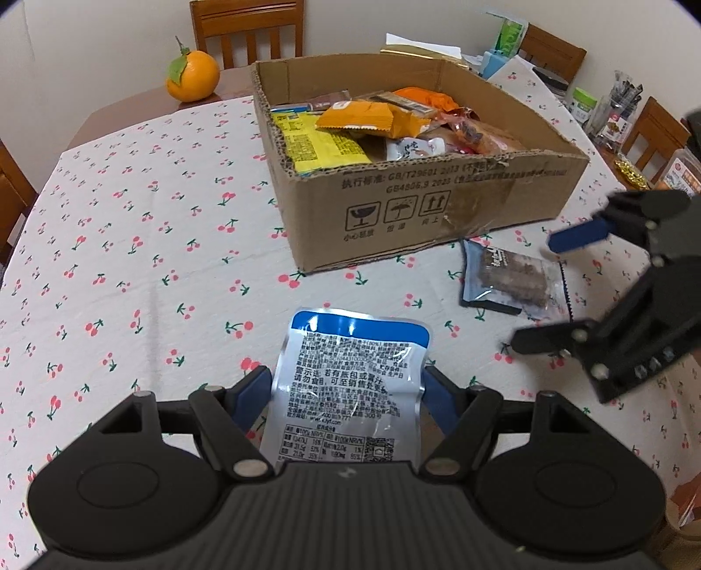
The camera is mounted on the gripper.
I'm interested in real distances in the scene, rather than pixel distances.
dist the point at 554,375 to the point at 214,494:
0.207 meters
the point at 530,282 depth from viewpoint:
0.207 meters
the point at 256,80 depth from viewpoint:
0.235 meters
depth of the point at 243,28:
0.769 meters
estimated depth of the point at 554,375:
0.178 meters
the point at 530,282 to the point at 243,28 dist:
1.139 meters
